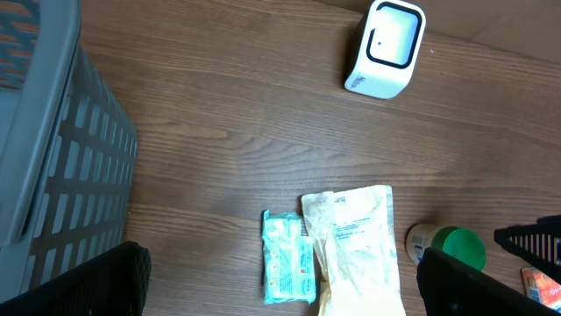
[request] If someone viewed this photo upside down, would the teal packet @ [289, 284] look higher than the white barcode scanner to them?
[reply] yes
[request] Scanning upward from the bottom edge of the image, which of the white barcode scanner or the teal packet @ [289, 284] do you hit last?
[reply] the white barcode scanner
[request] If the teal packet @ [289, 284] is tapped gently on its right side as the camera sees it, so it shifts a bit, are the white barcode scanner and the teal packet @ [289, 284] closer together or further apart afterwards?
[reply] further apart
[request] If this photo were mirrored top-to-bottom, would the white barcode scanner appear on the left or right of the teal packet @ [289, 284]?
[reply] right
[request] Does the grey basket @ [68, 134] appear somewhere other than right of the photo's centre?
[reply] yes
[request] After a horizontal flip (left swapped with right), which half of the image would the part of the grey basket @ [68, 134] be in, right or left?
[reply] right
